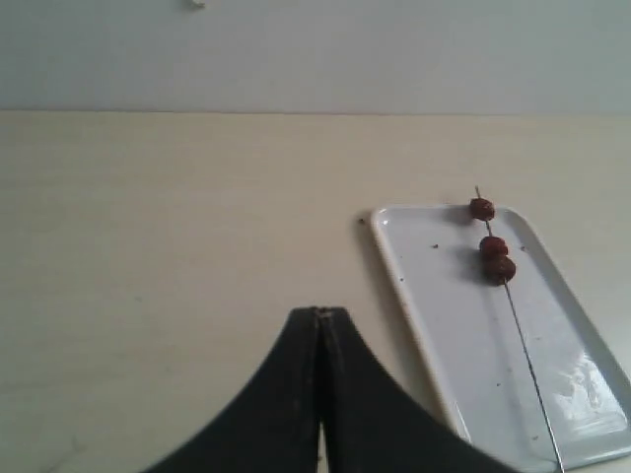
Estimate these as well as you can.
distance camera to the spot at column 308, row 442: 6.5 cm
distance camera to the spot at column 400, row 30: 54.3 cm
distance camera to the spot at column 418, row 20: 53.9 cm
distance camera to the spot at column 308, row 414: 7.3 cm
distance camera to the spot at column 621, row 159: 71.2 cm
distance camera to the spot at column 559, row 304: 48.1 cm
